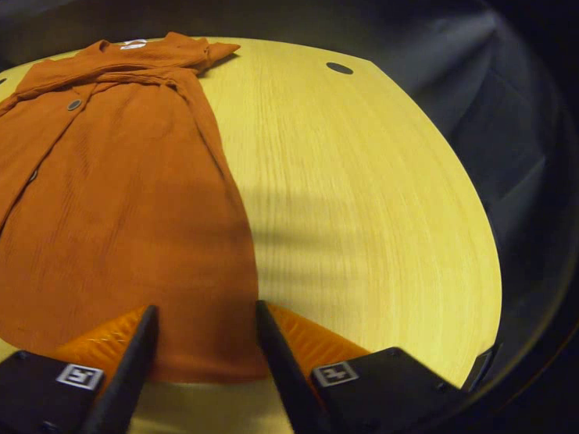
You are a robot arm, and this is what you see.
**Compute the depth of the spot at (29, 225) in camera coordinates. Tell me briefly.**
The spot at (29, 225) sits 10.5 centimetres from the camera.

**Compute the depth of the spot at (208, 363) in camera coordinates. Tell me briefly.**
The spot at (208, 363) sits 11.2 centimetres from the camera.

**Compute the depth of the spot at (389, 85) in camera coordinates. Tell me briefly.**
The spot at (389, 85) sits 42.4 centimetres from the camera.

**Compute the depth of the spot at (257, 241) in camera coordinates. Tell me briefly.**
The spot at (257, 241) sits 16.7 centimetres from the camera.

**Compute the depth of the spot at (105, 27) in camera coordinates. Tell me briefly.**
The spot at (105, 27) sits 29.1 centimetres from the camera.

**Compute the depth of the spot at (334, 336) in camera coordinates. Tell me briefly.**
The spot at (334, 336) sits 10.7 centimetres from the camera.

